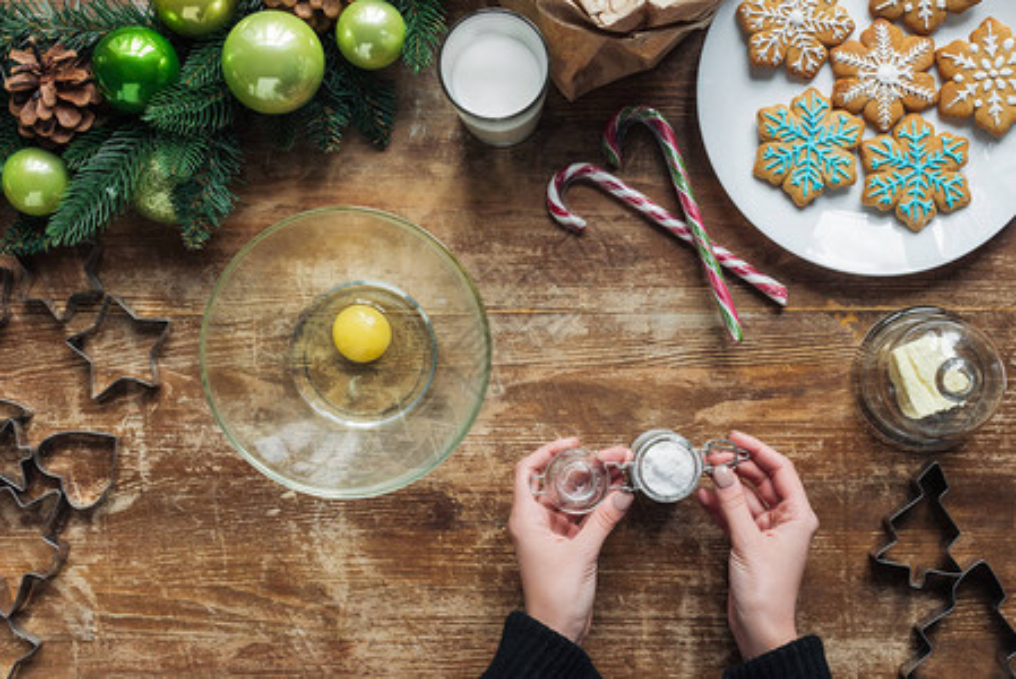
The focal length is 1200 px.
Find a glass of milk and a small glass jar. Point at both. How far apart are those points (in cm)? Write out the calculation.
Glass of milk: pixel (496, 75), depth ≈ 79.9 cm
Small glass jar: pixel (636, 476), depth ≈ 79.0 cm
Difference in the image plane ≈ 28.2 cm
Depth difference = 79.9 − 79.0 = 0.9 cm
Distance = √(difference in the image plane² + depth difference²) = √(28.2² + 0.9²) = 28.2 cm
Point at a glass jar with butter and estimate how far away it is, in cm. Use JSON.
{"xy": [926, 379], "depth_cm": 81.4}
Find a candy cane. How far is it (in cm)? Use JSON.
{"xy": [682, 193], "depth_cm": 82.4}
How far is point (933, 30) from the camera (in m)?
0.827
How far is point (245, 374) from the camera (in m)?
0.821
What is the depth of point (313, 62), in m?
0.753
